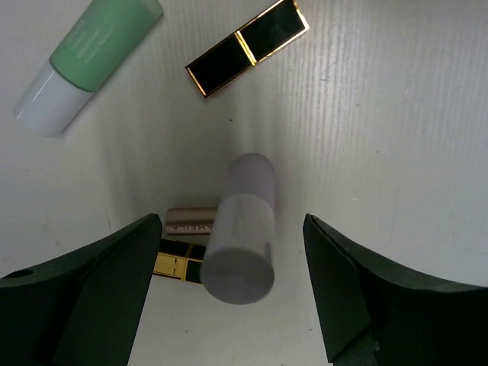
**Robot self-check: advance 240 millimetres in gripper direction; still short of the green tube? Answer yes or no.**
no

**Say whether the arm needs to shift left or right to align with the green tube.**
left

